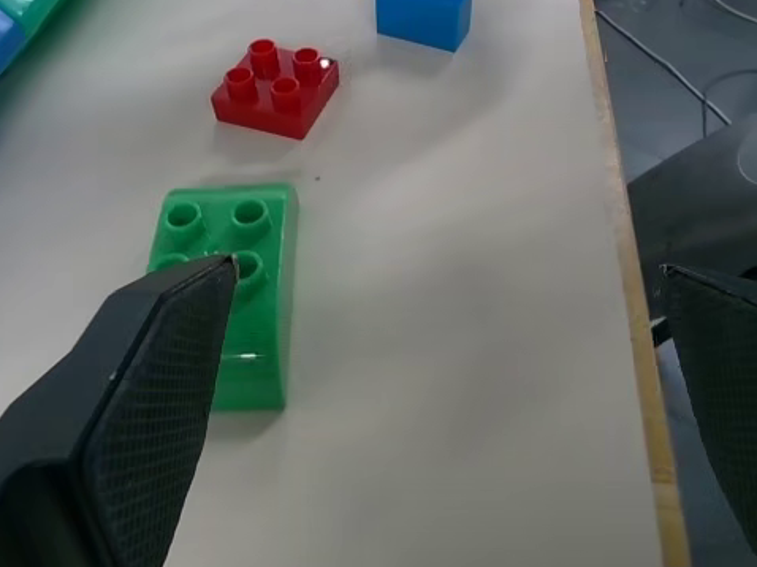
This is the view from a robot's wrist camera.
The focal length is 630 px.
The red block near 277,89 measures 3.4 cm across.
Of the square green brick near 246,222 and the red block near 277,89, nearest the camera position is the square green brick.
